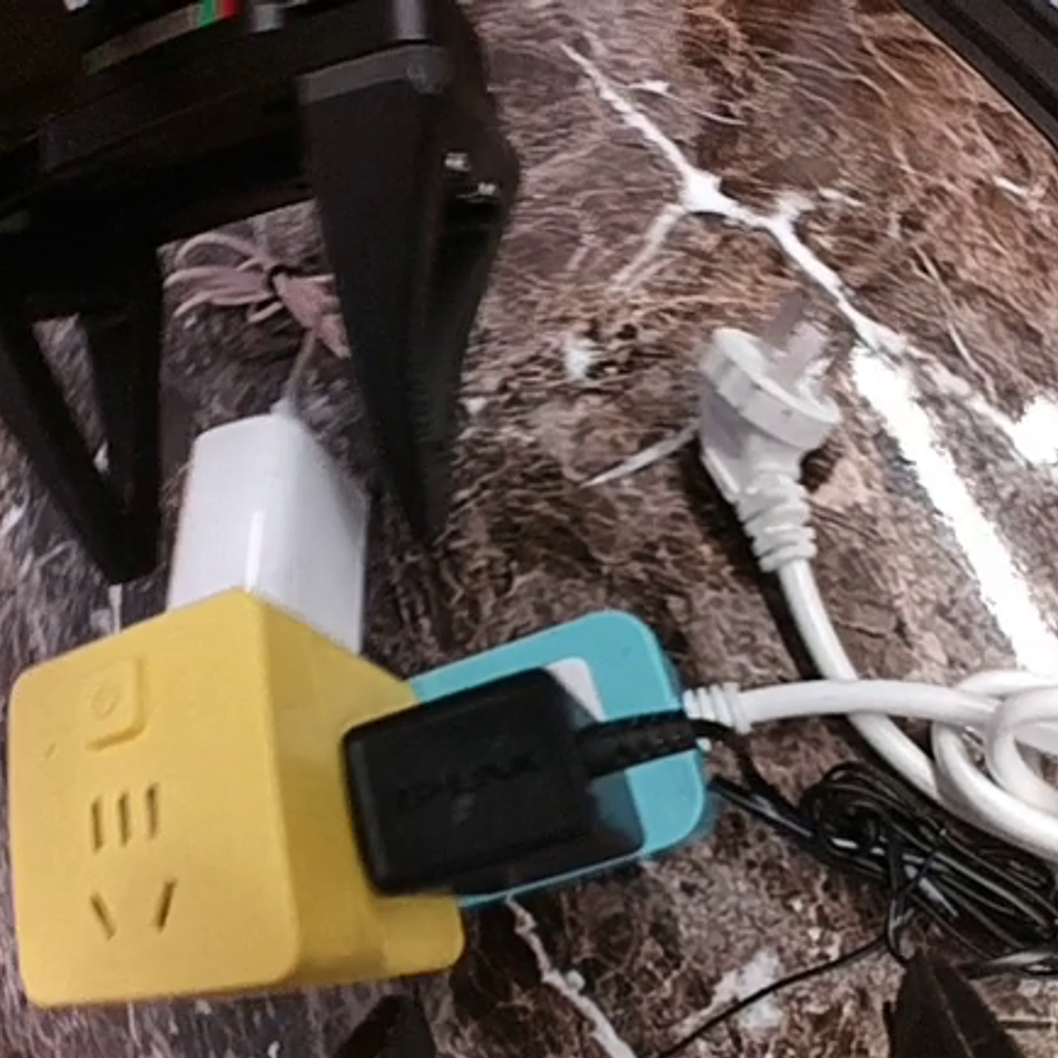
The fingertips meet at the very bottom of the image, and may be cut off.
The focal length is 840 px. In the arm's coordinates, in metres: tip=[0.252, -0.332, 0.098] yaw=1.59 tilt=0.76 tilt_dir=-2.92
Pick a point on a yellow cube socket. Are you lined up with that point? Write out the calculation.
Yellow cube socket: pixel (188, 864)
Going straight down, the gripper lands at: (697, 953)
Error right in the picture ≈ -0.061 m
Error up in the picture ≈ 0.018 m
Picture right, in the arm's axes = (cos(yaw), sin(yaw)) = (cos(1.59), sin(1.59)) = (-0.019, 1.000)
Picture up, in the arm's axes = (-sin(yaw), cos(yaw)) = (-1.000, -0.019)
Move = error right * picture right + error up * picture up = -0.061 * (-0.019, 1.000) + 0.018 * (-1.000, -0.019) = (-0.017, -0.061) m
New position = tip + move = (0.252, -0.332) + (-0.017, -0.061) = (0.235, -0.393) m
Length of the move = sqrt((-0.017)^2 + (-0.061)^2) = 0.063 m
Lined up (within 0.02 m)? 0.063 >= 0.02, so no
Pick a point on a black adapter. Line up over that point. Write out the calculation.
Black adapter: pixel (481, 793)
Going straight down, the gripper lands at: (697, 953)
Error right in the picture ≈ -0.020 m
Error up in the picture ≈ 0.030 m
Picture right, in the arm's axes = (cos(yaw), sin(yaw)) = (cos(1.59), sin(1.59)) = (-0.019, 1.000)
Picture up, in the arm's axes = (-sin(yaw), cos(yaw)) = (-1.000, -0.019)
Move = error right * picture right + error up * picture up = -0.020 * (-0.019, 1.000) + 0.030 * (-1.000, -0.019) = (-0.030, -0.021) m
New position = tip + move = (0.252, -0.332) + (-0.030, -0.021) = (0.222, -0.353) m
Length of the move = sqrt((-0.030)^2 + (-0.021)^2) = 0.037 m
Lined up before moving (within 0.02 m)? 0.037 >= 0.02, so no
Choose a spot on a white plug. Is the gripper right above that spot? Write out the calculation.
White plug: pixel (766, 415)
Going straight down, the gripper lands at: (697, 953)
Error right in the picture ≈ 0.022 m
Error up in the picture ≈ 0.111 m
Picture right, in the arm's axes = (cos(yaw), sin(yaw)) = (cos(1.59), sin(1.59)) = (-0.019, 1.000)
Picture up, in the arm's axes = (-sin(yaw), cos(yaw)) = (-1.000, -0.019)
Move = error right * picture right + error up * picture up = 0.022 * (-0.019, 1.000) + 0.111 * (-1.000, -0.019) = (-0.111, 0.020) m
New position = tip + move = (0.252, -0.332) + (-0.111, 0.020) = (0.141, -0.312) m
Length of the move = sqrt((-0.111)^2 + 0.020^2) = 0.113 m
Lined up (within 0.02 m)? 0.113 >= 0.02, so no
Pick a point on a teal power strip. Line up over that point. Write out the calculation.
Teal power strip: pixel (627, 671)
Going straight down, the gripper lands at: (697, 953)
Error right in the picture ≈ -0.009 m
Error up in the picture ≈ 0.058 m
Picture right, in the arm's axes = (cos(yaw), sin(yaw)) = (cos(1.59), sin(1.59)) = (-0.019, 1.000)
Picture up, in the arm's axes = (-sin(yaw), cos(yaw)) = (-1.000, -0.019)
Move = error right * picture right + error up * picture up = -0.009 * (-0.019, 1.000) + 0.058 * (-1.000, -0.019) = (-0.058, -0.010) m
New position = tip + move = (0.252, -0.332) + (-0.058, -0.010) = (0.194, -0.342) m
Length of the move = sqrt((-0.058)^2 + (-0.010)^2) = 0.059 m
Lined up before moving (within 0.02 m)? 0.059 >= 0.02, so no
